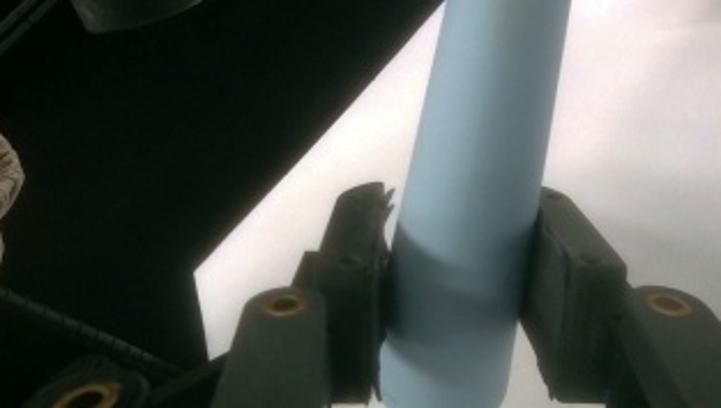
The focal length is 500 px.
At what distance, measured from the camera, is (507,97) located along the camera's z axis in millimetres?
81

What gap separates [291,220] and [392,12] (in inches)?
16.91

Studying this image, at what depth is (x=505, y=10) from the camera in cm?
8.2

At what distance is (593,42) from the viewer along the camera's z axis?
250mm

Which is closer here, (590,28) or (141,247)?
(590,28)

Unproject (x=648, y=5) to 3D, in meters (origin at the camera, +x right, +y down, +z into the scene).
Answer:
(0.145, -0.100, 0.236)

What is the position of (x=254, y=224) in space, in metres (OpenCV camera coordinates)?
(-0.089, 0.017, 0.436)

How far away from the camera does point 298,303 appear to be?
7.1 cm

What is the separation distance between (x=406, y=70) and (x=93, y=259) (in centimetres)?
55.8

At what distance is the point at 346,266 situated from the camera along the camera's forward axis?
0.07 metres

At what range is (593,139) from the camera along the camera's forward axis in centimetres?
20.5

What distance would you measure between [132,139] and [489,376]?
2.304 ft

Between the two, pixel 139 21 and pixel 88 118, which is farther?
pixel 88 118

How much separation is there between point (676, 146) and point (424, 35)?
12.14 inches

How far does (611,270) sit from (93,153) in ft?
2.43

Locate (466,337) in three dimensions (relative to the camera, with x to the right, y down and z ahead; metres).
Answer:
(0.017, 0.022, 0.081)

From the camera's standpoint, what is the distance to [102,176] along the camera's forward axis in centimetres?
70.5

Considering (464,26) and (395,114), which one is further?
(395,114)

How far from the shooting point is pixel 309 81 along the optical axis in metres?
0.71

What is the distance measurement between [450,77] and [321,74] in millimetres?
647

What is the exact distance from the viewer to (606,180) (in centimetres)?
18.4

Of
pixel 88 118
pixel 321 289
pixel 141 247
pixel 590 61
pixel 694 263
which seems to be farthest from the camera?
pixel 141 247

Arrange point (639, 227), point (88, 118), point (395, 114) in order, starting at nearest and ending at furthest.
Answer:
point (639, 227), point (395, 114), point (88, 118)
